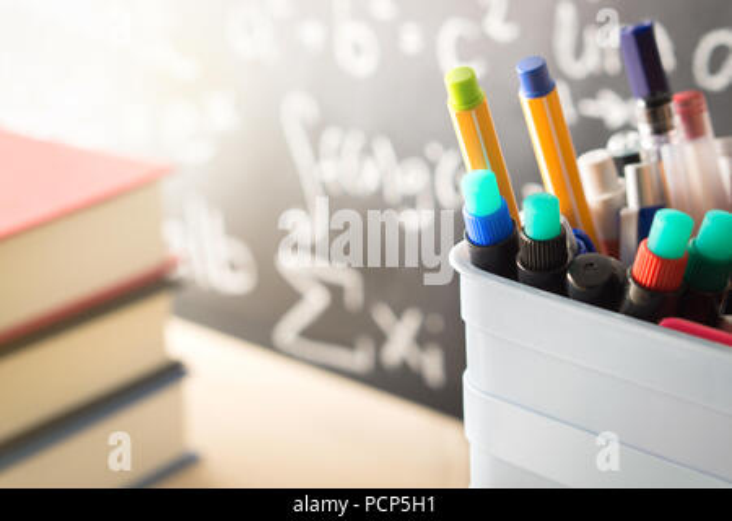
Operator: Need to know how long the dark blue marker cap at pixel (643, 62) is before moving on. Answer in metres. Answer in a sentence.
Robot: Taking its longest dimension, the dark blue marker cap at pixel (643, 62) measures about 0.024 metres.
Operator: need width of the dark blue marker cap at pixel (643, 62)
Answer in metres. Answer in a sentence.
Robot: The width of the dark blue marker cap at pixel (643, 62) is 0.012 metres.
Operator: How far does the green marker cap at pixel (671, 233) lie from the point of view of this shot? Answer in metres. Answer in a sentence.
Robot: From the lens, the green marker cap at pixel (671, 233) is about 0.464 metres away.
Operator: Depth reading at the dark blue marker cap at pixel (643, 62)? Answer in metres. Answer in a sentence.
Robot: The estimated depth of the dark blue marker cap at pixel (643, 62) from the camera is 0.500 metres.
